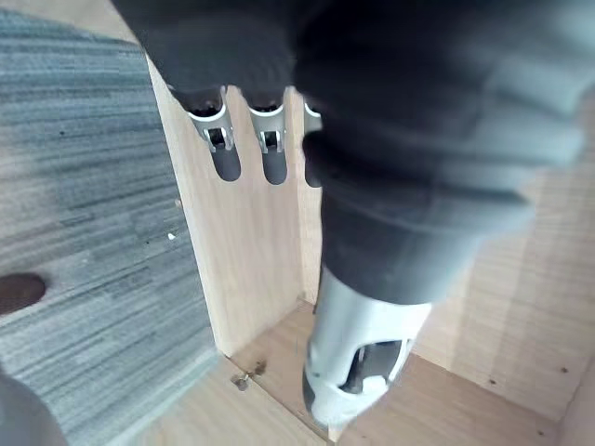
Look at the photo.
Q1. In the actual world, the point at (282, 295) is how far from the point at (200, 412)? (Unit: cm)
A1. 40 centimeters

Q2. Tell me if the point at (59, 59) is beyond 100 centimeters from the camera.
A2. no

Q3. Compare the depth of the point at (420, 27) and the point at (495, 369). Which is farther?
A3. the point at (495, 369)

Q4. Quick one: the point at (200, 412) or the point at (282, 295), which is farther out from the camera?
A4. the point at (282, 295)

